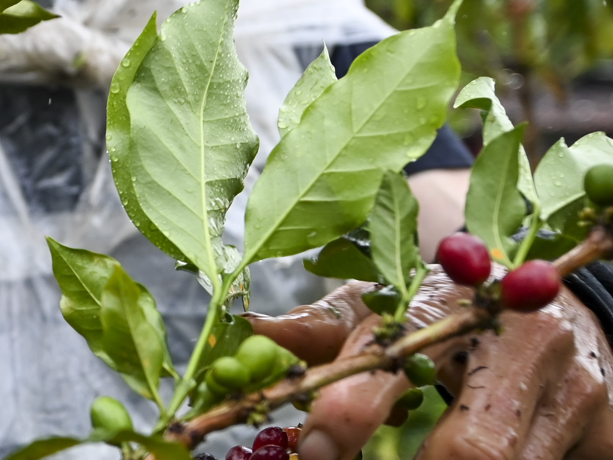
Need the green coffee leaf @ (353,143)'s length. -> 15.0 cm
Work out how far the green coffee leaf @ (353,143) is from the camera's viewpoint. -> 54.4 cm
